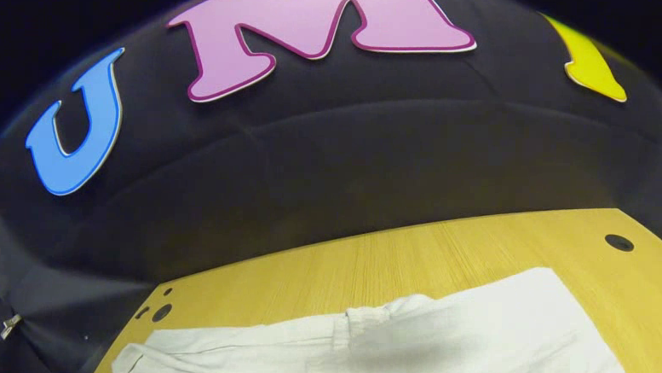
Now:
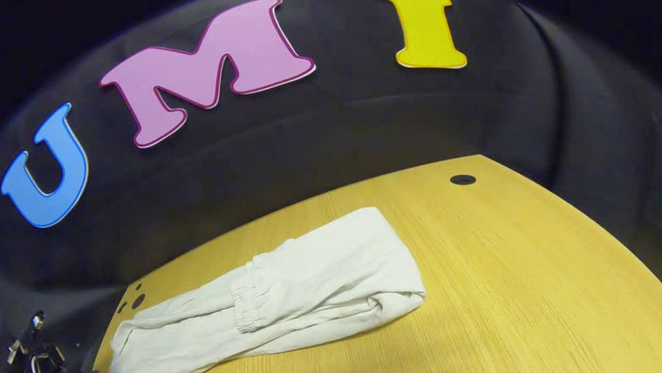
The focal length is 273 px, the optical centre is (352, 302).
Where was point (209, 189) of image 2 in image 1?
[286, 183]
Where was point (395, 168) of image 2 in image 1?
[535, 206]
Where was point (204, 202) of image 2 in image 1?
[274, 200]
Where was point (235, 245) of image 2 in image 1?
[308, 270]
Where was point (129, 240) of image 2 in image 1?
[162, 233]
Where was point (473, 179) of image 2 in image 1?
[630, 245]
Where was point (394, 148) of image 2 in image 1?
[542, 181]
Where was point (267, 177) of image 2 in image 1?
[377, 181]
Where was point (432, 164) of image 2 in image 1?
[574, 211]
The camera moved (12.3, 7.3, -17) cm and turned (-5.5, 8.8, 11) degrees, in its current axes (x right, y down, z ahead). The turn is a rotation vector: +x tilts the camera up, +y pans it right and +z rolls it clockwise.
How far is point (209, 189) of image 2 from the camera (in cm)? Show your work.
Match in image 1: (286, 183)
Lens distortion: too large to triangulate
Depth by eye ≈ 49.4 cm
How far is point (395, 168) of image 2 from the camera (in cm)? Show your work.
Match in image 1: (535, 206)
Lens distortion: too large to triangulate
Depth by eye ≈ 58.0 cm
